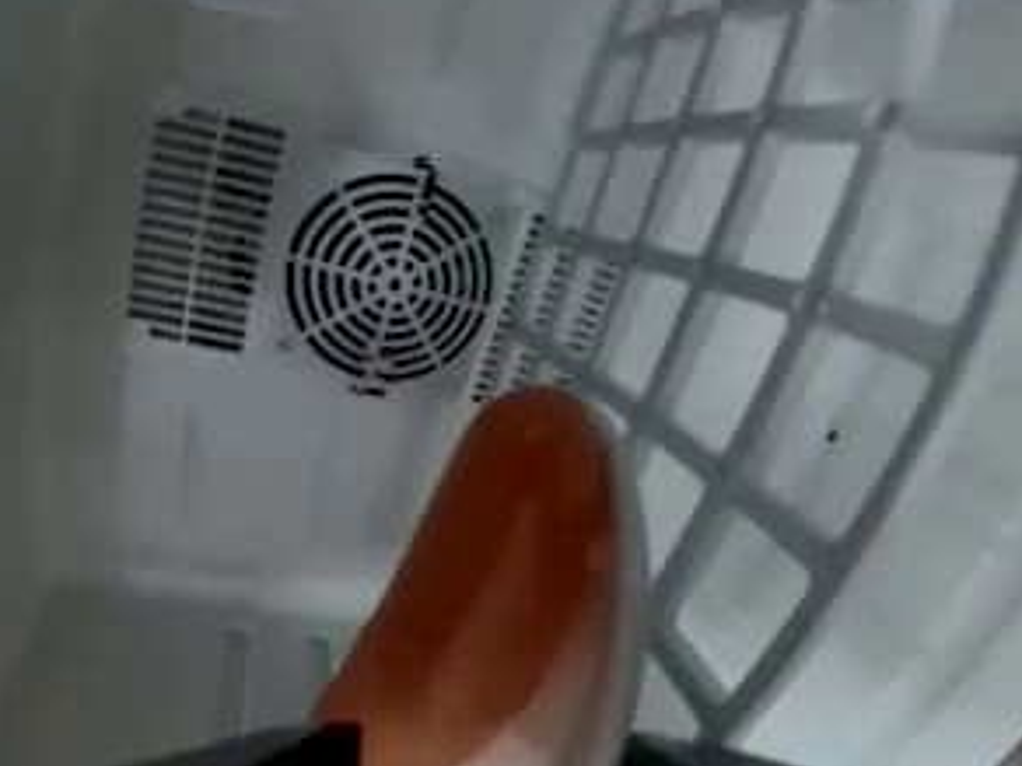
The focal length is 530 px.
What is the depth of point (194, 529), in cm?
22.2
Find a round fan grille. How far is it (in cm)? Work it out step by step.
Pixel: (386, 278)
Edges: (340, 182), (436, 373)
Size in the image = sqrt((436 - 340)**2 + (373 - 182)**2) = 214 px
Physical size ~ 8.1 cm
Distance = focal length * physical size / size in the image = 530 * 8.1 / 214 = 20.1 cm
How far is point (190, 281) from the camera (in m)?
0.18
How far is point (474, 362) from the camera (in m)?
0.22
